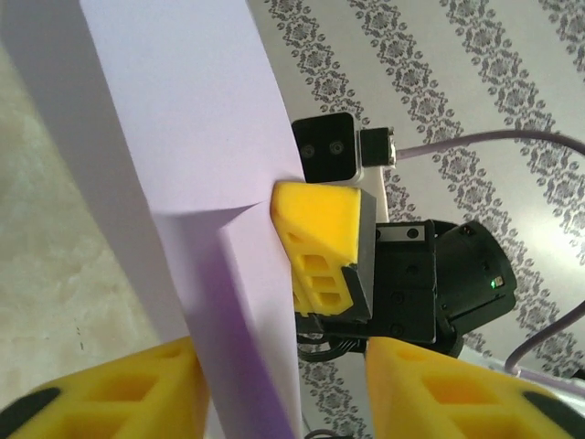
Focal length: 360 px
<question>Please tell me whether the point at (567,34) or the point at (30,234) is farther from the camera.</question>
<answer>the point at (567,34)</answer>
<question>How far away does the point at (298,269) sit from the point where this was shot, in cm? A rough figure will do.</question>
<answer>14 cm</answer>
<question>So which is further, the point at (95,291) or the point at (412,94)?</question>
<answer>the point at (412,94)</answer>
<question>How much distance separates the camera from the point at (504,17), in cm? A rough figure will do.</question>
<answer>61 cm</answer>
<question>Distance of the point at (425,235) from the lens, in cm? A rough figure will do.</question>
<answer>19 cm</answer>
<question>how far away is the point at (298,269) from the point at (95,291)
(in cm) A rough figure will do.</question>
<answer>30 cm</answer>
